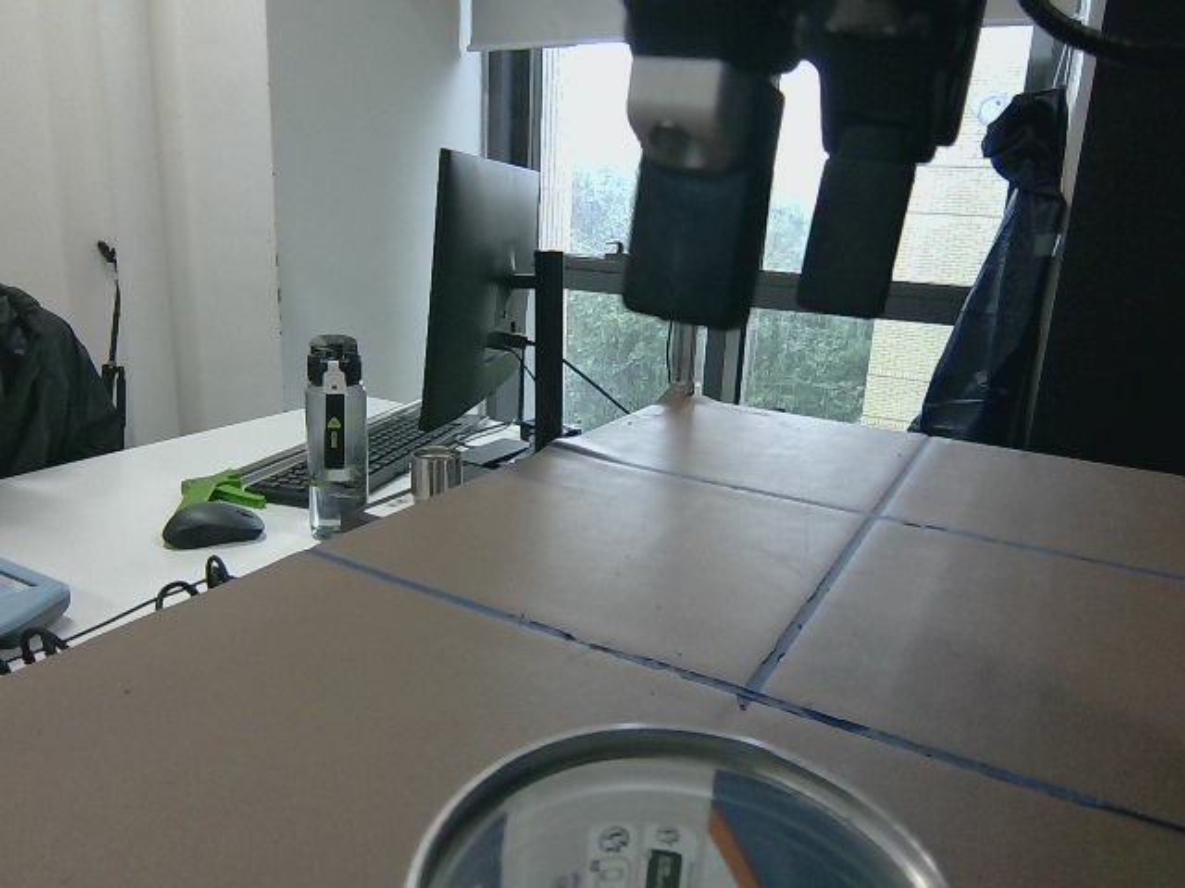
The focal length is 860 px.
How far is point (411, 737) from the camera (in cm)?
49.1
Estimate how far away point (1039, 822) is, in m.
0.444
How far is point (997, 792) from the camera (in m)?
0.466
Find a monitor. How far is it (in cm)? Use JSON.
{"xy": [487, 198], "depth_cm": 107.2}
